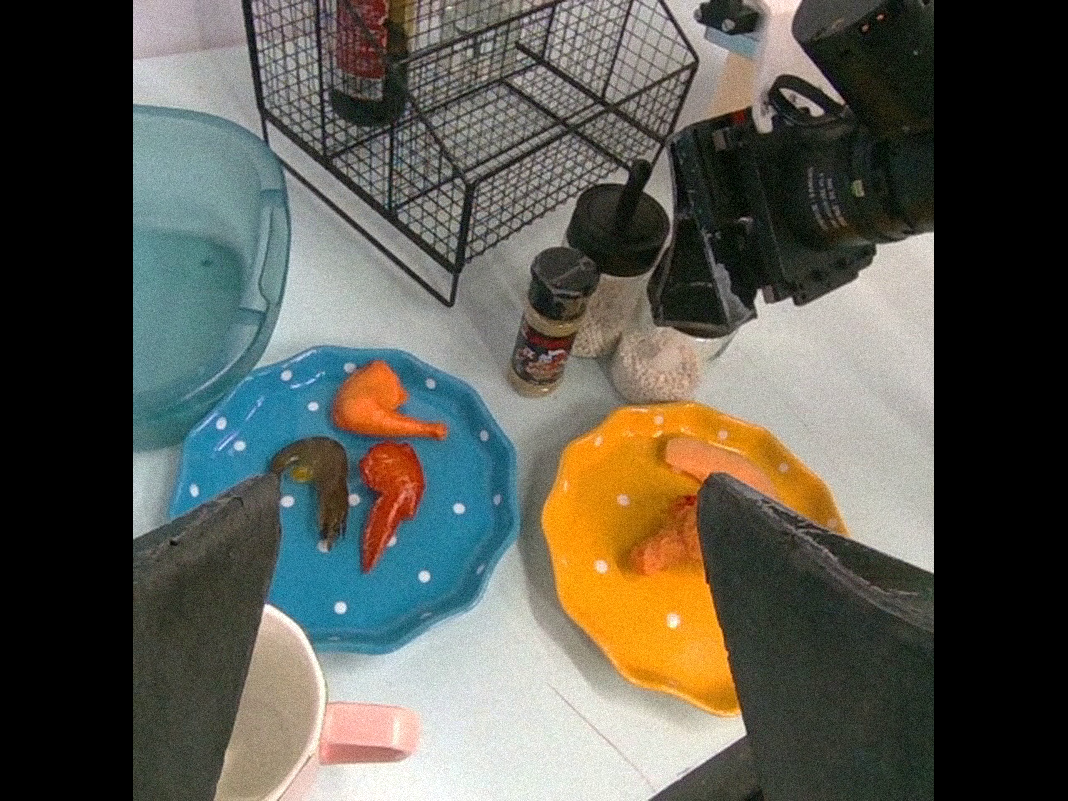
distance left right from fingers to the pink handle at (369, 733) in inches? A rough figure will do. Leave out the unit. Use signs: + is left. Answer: 2
